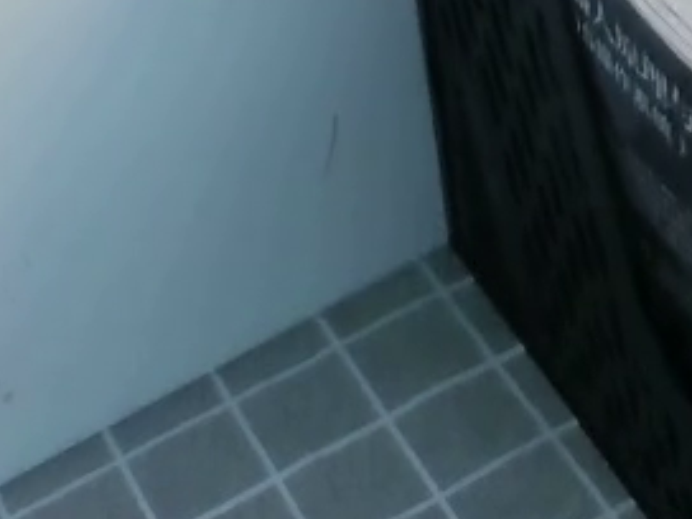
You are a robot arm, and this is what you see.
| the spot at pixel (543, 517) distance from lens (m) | 0.594 |
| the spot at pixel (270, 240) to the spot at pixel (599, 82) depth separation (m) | 0.169 |
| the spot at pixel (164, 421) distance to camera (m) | 0.649 |
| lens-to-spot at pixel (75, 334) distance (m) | 0.594 |
